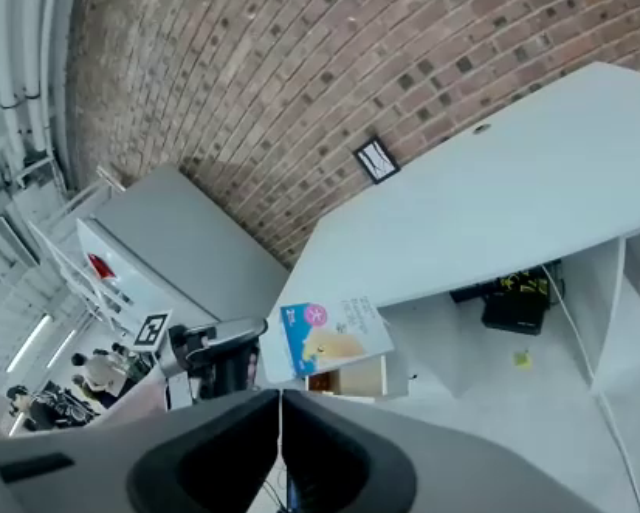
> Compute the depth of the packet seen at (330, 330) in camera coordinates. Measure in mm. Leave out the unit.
274
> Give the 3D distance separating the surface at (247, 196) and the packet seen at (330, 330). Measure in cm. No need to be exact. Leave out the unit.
105
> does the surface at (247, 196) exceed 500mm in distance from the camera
Yep
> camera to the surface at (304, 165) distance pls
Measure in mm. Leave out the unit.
971
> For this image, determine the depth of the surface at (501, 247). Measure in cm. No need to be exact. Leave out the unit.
34
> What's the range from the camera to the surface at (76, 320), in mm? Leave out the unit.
3441
